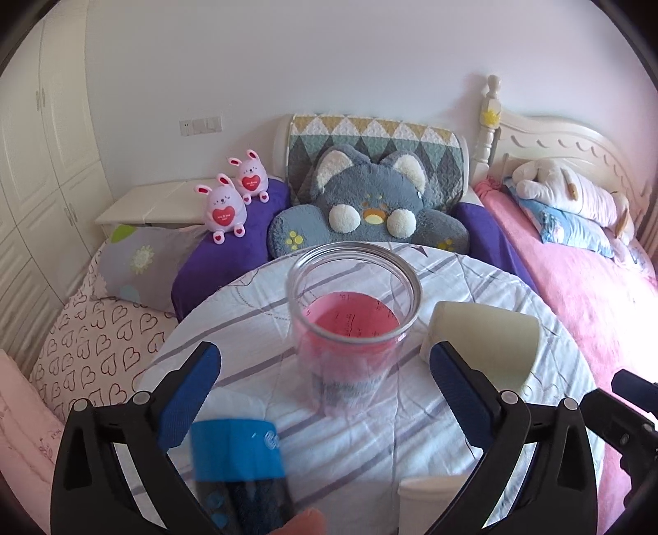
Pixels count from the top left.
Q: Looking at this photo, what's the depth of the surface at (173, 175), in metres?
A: 1.210 m or so.
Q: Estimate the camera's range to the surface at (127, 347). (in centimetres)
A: The camera is 66.3 cm from the surface at (127, 347).
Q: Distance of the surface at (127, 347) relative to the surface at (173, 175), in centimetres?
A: That's roughly 100.4 cm.
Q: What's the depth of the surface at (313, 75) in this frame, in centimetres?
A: The surface at (313, 75) sits about 82.6 cm away.
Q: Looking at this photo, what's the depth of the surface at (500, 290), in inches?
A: Looks like 11.5 in.
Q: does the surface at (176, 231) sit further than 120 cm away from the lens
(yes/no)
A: no
